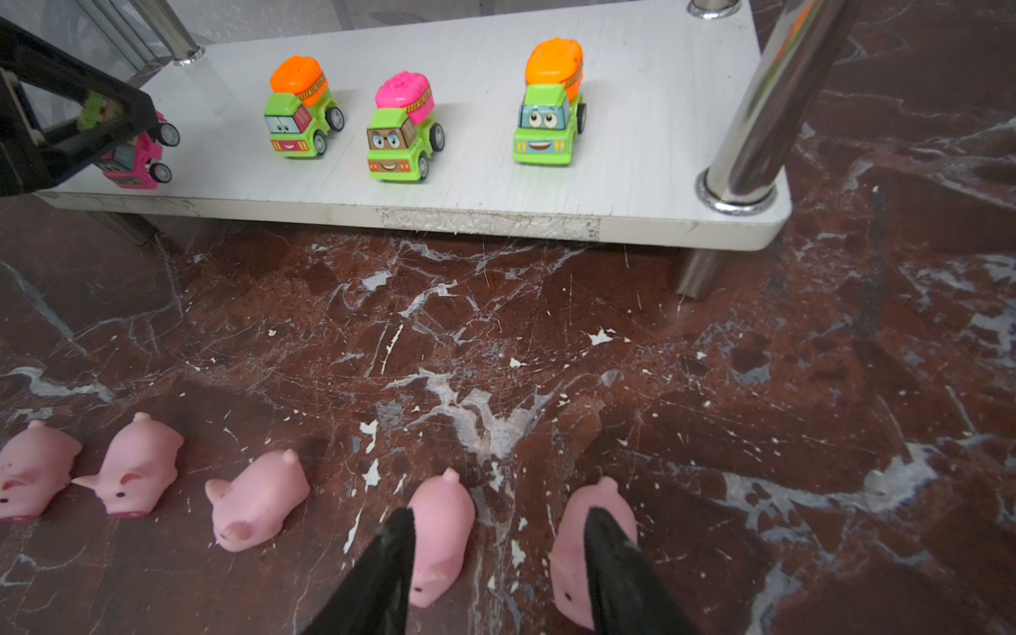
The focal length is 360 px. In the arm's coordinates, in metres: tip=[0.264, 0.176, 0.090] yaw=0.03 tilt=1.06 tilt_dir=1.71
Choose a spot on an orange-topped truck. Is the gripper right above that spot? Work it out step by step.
Orange-topped truck: at (301, 111)
Spot straight below the gripper: (527, 543)
Error right in the image ≈ -0.107 m
Error up in the image ≈ 0.200 m
Image right, in the arm's axes = (cos(yaw), sin(yaw)) = (cos(0.03), sin(0.03)) = (1.000, 0.030)
Image up, in the arm's axes = (-sin(yaw), cos(yaw)) = (-0.030, 1.000)
Move = error right · image right + error up · image up = -0.107 · (1.000, 0.030) + 0.200 · (-0.030, 1.000) = (-0.113, 0.197) m
New position = tip + move = (0.264, 0.176) + (-0.113, 0.197) = (0.151, 0.373) m
Length of the move = √((-0.113)² + 0.197²) = 0.227 m
Lined up (within 0.02 m)? 0.227 ≥ 0.02, so no
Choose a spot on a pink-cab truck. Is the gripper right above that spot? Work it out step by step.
Pink-cab truck: at (132, 166)
Spot straight below the gripper: (527, 543)
Error right in the image ≈ -0.212 m
Error up in the image ≈ 0.180 m
Image right, in the arm's axes = (cos(yaw), sin(yaw)) = (cos(0.03), sin(0.03)) = (1.000, 0.030)
Image up, in the arm's axes = (-sin(yaw), cos(yaw)) = (-0.030, 1.000)
Move = error right · image right + error up · image up = -0.212 · (1.000, 0.030) + 0.180 · (-0.030, 1.000) = (-0.217, 0.174) m
New position = tip + move = (0.264, 0.176) + (-0.217, 0.174) = (0.047, 0.350) m
Length of the move = √((-0.217)² + 0.174²) = 0.278 m
Lined up (within 0.02 m)? 0.278 ≥ 0.02, so no
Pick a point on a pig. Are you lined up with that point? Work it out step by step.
Pig: at (135, 474)
Spot straight below the gripper: (527, 543)
Error right in the image ≈ -0.198 m
Error up in the image ≈ 0.031 m
Image right, in the arm's axes = (cos(yaw), sin(yaw)) = (cos(0.03), sin(0.03)) = (1.000, 0.030)
Image up, in the arm's axes = (-sin(yaw), cos(yaw)) = (-0.030, 1.000)
Move = error right · image right + error up · image up = -0.198 · (1.000, 0.030) + 0.031 · (-0.030, 1.000) = (-0.199, 0.025) m
New position = tip + move = (0.264, 0.176) + (-0.199, 0.025) = (0.065, 0.201) m
Length of the move = √((-0.199)² + 0.025²) = 0.201 m
Lined up (within 0.02 m)? 0.201 ≥ 0.02, so no
